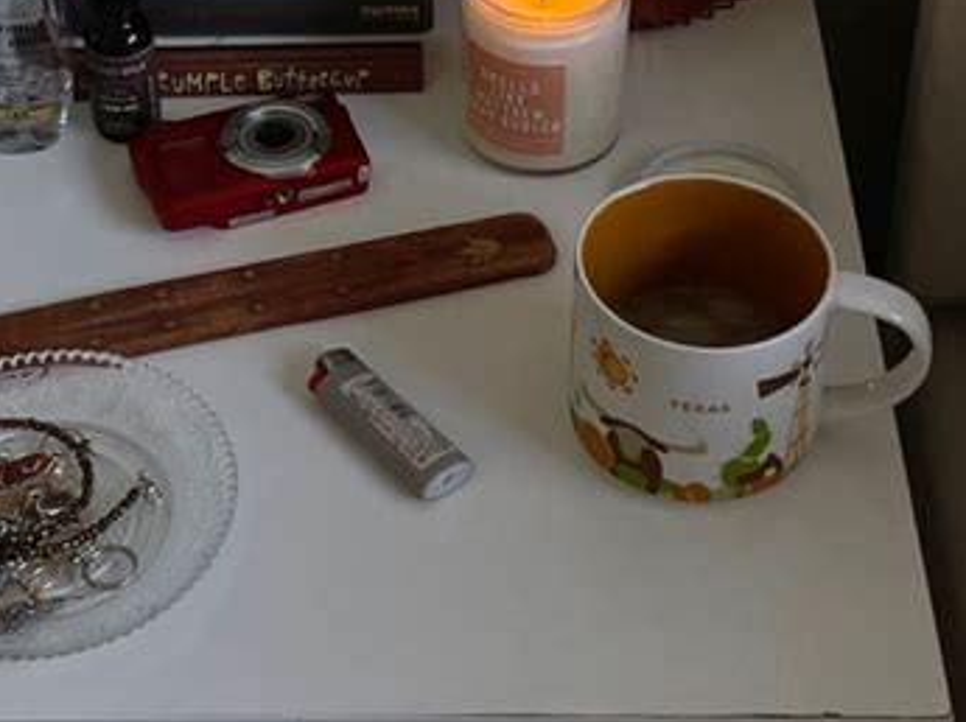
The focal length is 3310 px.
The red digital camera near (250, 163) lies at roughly 4.2 feet from the camera.
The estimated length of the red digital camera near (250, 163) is 0.3 feet.
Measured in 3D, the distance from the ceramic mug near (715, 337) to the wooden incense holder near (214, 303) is 0.6 feet.
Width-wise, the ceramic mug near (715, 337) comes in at 0.4 feet.
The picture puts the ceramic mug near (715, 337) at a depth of 4.0 feet.
